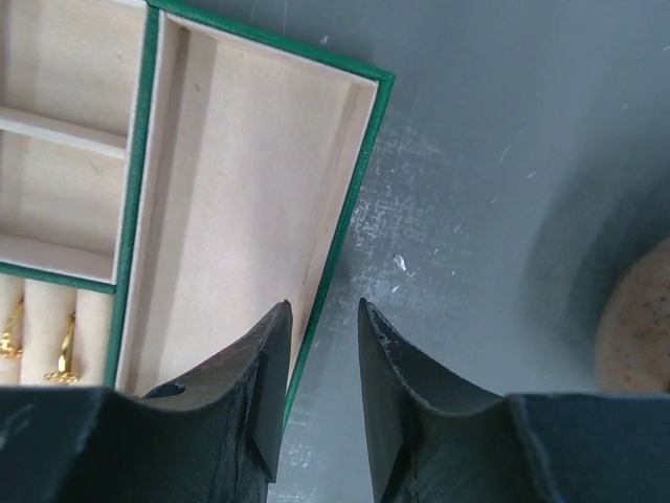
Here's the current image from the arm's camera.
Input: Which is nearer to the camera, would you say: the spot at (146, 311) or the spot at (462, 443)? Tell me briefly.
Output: The spot at (462, 443), by the look of it.
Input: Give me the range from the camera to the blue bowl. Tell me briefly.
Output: I don't see a blue bowl.
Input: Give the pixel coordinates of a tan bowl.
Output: (639, 314)
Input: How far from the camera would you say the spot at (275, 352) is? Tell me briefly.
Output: 10.5 cm or so.
